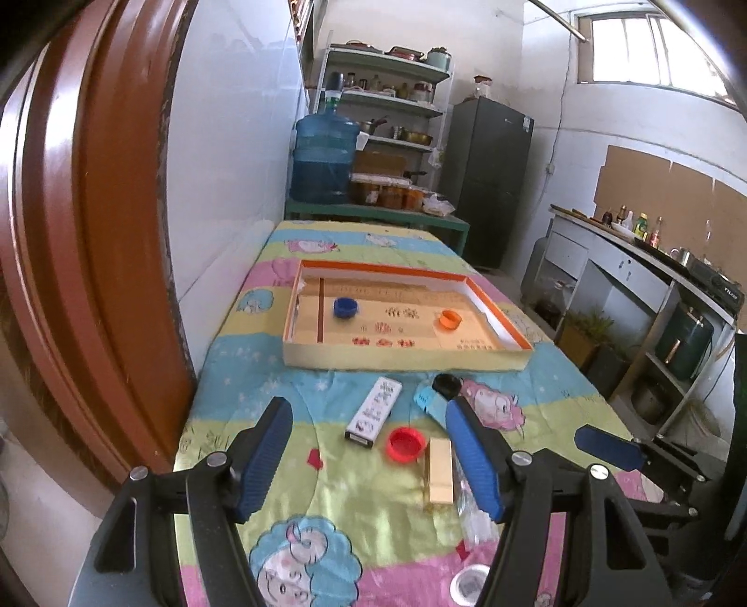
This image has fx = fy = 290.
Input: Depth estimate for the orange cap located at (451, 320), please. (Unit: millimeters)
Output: 383 millimeters
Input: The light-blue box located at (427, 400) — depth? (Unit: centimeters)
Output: 26.1 centimeters
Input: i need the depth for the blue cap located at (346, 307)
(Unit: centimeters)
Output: 36.7 centimeters
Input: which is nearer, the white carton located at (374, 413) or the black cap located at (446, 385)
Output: the white carton
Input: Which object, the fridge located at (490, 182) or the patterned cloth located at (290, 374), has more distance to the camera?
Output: the fridge
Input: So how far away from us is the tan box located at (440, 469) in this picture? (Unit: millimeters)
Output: 190 millimeters
